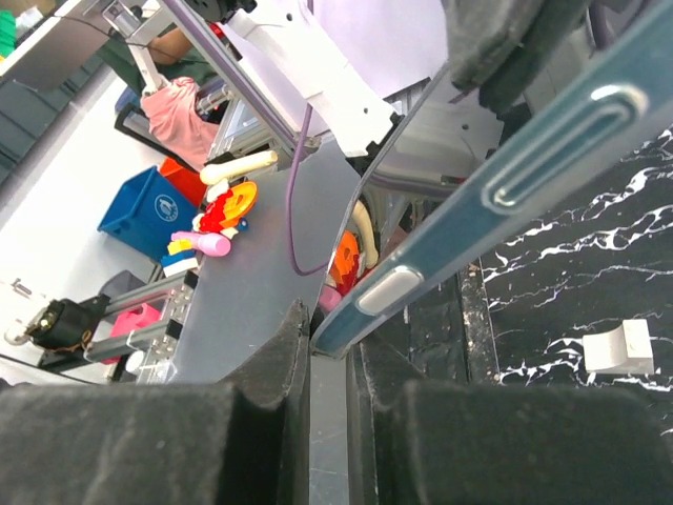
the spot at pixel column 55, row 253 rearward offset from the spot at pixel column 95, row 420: 207.0cm.
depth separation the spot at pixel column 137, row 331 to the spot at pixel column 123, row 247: 165.2cm.
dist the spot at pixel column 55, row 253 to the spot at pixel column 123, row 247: 37.9cm.
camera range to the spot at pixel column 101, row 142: 242.8cm.
